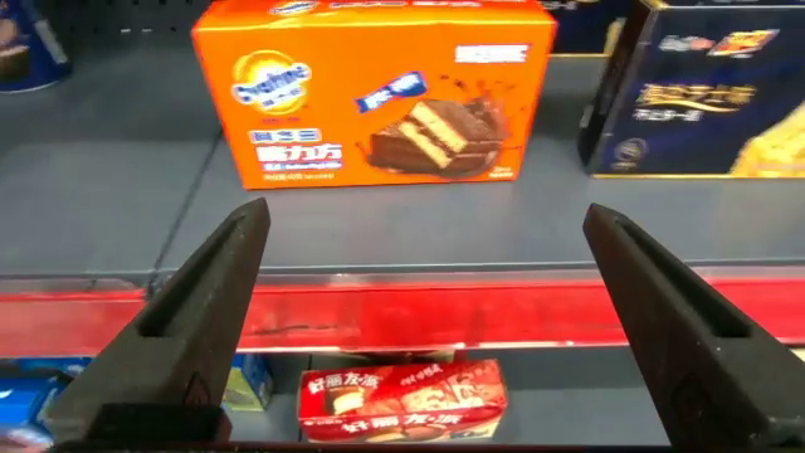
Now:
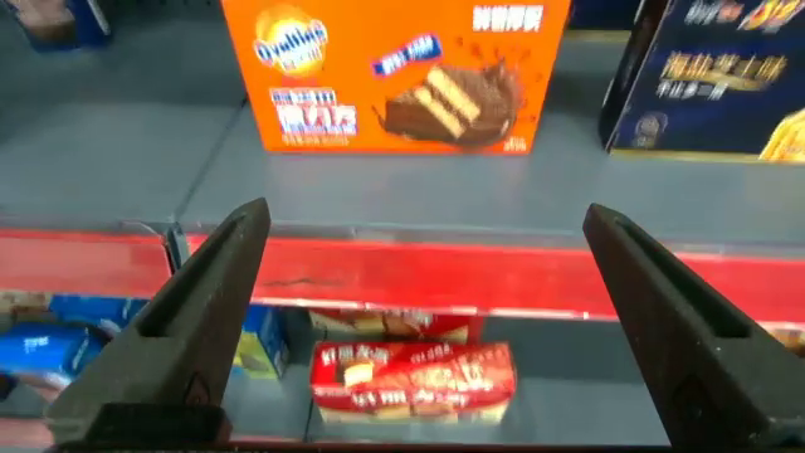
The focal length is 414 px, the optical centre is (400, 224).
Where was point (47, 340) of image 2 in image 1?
[10, 393]
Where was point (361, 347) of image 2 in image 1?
[350, 375]
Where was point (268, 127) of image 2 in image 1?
[248, 167]
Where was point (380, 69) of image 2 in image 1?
[364, 107]
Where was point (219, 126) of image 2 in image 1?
[195, 164]
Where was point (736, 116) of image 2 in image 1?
[709, 138]
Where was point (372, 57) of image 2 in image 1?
[357, 95]
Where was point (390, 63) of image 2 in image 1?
[374, 100]
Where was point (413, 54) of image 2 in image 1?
[397, 91]
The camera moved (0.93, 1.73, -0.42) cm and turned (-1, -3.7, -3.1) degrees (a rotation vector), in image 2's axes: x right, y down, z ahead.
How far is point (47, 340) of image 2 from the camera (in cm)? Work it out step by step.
In image 1: (10, 393)
Lens distortion: small
Corrected for the turn = (10, 393) rotated by (1, 3.7, 3.1) degrees = (52, 356)
Disparity in y = 356 - 340 = 16 px
Pixels from centre = 356 - 224 = 132 px
Depth = (focal length * move down - pixels from centre * move ahead) / disparity = (414 * 1.73 - 132 * (-0.42)) / 16 = (716.22 - (-55.44)) / 16 = 771.66 / 16 = 48.2 cm
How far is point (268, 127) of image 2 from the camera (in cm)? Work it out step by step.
In image 1: (248, 167)
Lens distortion: small
Corrected for the turn = (248, 167) rotated by (1, 3.7, 3.1) degrees = (281, 154)
Disparity in y = 154 - 127 = 27 px
Pixels from centre = 154 - 224 = -70 px
Depth = (focal length * move down - pixels from centre * move ahead) / disparity = (414 * 1.73 - (-70) * (-0.42)) / 27 = (716.22 - 29.4) / 27 = 686.82 / 27 = 25.4 cm
